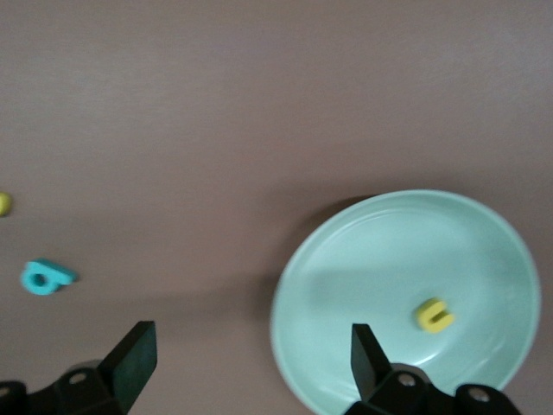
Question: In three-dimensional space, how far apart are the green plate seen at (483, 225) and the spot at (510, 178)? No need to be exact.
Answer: 5 cm

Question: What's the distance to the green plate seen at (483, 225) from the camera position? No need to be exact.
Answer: 24 cm

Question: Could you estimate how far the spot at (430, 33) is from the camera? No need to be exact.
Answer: 23 cm

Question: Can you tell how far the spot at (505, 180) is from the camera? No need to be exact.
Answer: 25 cm

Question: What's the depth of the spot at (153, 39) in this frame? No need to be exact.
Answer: 23 cm

